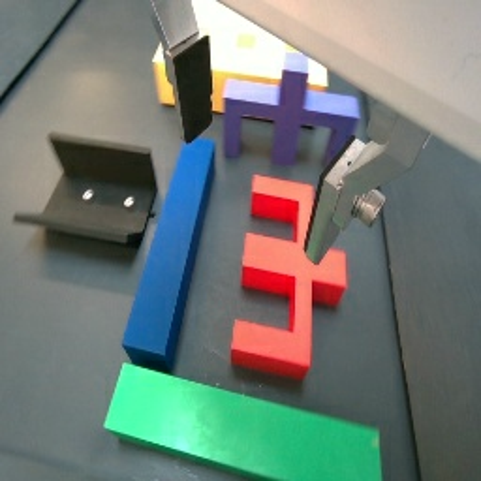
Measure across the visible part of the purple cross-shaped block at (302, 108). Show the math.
True size ≈ 15.4 cm
Endpoints: (226, 108), (357, 108)
Size in pixels = 357 - 226 = 131 px
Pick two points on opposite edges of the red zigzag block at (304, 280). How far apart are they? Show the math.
True size ≈ 10.1 cm
Endpoints: (242, 273), (347, 286)
Size in pixels = √((347 - 242)² + (286 - 273)²) = 106 px
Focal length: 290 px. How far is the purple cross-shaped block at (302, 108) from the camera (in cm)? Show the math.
Distance = focal length · true size / size in pixels = 290 · 15.4 / 131 = 34.1 cm
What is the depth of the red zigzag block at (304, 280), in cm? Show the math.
Distance = focal length · true size / size in pixels = 290 · 10.1 / 106 = 27.6 cm
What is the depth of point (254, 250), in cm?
29.3
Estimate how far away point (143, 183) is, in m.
0.354
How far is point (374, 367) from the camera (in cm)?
27.6
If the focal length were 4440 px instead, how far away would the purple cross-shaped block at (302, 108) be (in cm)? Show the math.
Distance = focal length · true size / size in pixels = 4440 · 15.4 / 131 = 522.0 cm
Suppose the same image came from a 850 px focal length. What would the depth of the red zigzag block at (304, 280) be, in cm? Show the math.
Distance = focal length · true size / size in pixels = 850 · 10.1 / 106 = 81.0 cm
